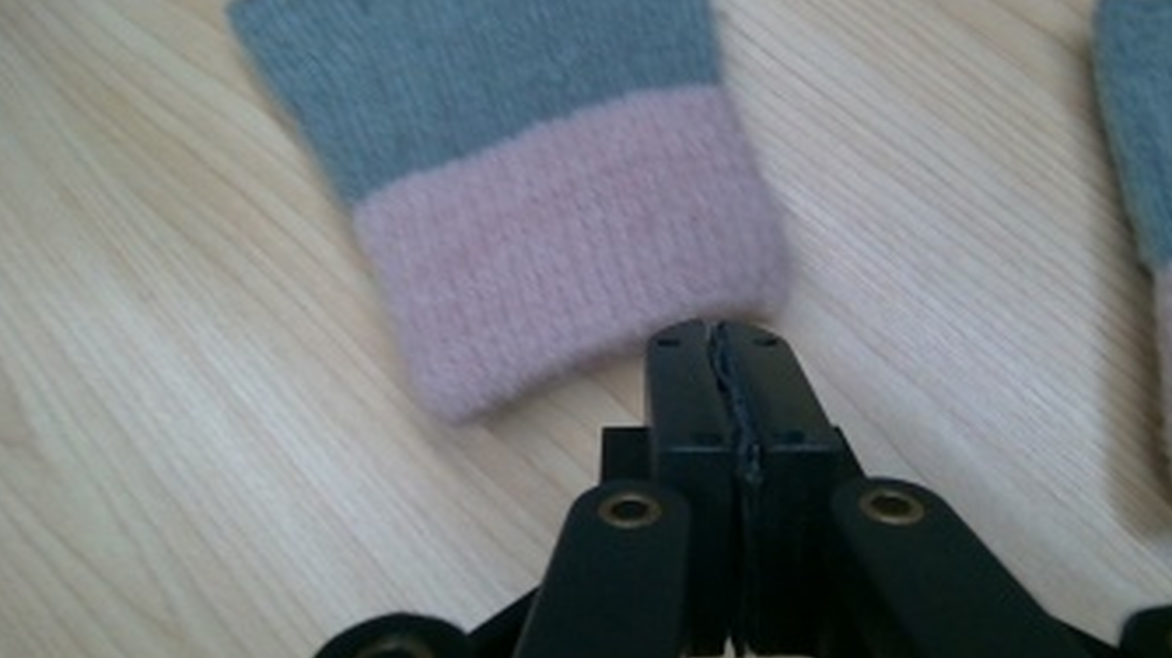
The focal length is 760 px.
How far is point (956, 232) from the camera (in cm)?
16.7
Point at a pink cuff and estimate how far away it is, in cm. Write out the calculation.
Pixel: (579, 246)
Opposite edges: (392, 311), (762, 181)
Size in the image = √((762 − 392)² + (311 − 181)²) = 392 px
Actual size ≈ 8.6 cm
Distance from the camera = focal length × actual size ÷ size in the image = 760 × 8.6 ÷ 392 = 16.7 cm
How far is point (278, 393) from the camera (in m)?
0.162
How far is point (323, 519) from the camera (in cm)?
15.5
